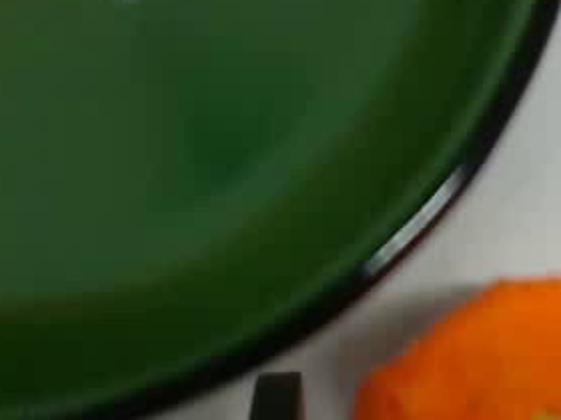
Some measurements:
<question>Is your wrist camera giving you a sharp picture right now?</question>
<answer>No, it's blurry.</answer>
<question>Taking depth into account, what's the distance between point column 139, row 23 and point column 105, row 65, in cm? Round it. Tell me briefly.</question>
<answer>Looks like 1 cm.</answer>
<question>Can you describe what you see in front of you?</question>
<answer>A large, glossy green dish with a dark rim fills much of the view, resting on a pale surface. Part of a bright orange object with a soft, uneven edge shows in the lower right corner. A small dark shape pokes in at the bottom edge.</answer>
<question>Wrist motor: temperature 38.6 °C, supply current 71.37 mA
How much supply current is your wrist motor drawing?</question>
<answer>71.37 mA</answer>
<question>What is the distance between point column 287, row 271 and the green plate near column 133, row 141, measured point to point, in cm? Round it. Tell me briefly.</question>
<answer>Just about 4 cm.</answer>
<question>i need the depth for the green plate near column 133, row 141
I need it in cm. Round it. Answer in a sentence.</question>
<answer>I'd say 23 cm.</answer>
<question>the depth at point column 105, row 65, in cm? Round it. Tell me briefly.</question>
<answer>Close to 24 cm.</answer>
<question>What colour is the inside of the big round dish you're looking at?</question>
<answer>Green</answer>
